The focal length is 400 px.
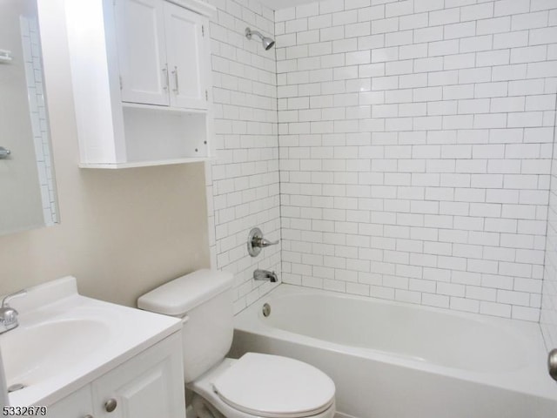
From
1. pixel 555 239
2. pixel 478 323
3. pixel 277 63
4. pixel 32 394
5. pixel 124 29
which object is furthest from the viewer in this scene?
pixel 277 63

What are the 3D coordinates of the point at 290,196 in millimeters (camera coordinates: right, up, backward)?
(88, 94, -3008)

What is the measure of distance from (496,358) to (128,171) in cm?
229

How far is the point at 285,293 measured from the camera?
2912 millimetres

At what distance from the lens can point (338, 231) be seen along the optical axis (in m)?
2.87

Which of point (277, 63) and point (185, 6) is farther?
point (277, 63)

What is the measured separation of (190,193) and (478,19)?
190 cm

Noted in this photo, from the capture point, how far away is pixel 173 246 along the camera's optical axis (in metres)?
2.06

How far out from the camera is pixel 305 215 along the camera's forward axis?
9.75 ft

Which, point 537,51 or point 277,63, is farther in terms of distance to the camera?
point 277,63

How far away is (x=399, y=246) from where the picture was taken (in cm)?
269

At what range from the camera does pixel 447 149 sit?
2.46 meters

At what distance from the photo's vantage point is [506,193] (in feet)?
7.74

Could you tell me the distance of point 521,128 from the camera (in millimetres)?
2277

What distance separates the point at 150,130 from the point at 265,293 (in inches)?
59.7

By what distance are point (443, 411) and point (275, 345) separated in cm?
91

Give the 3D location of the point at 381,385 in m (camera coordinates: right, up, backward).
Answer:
(0.53, -0.91, -2.08)

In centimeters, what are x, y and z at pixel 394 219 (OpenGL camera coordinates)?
(77, -7, -267)

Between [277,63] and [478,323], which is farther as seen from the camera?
[277,63]

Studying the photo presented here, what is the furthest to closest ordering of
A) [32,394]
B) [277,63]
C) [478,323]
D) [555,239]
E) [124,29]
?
1. [277,63]
2. [478,323]
3. [555,239]
4. [124,29]
5. [32,394]

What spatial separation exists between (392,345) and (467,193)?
3.69 feet

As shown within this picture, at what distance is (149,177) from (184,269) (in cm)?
55

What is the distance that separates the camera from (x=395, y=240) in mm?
2693
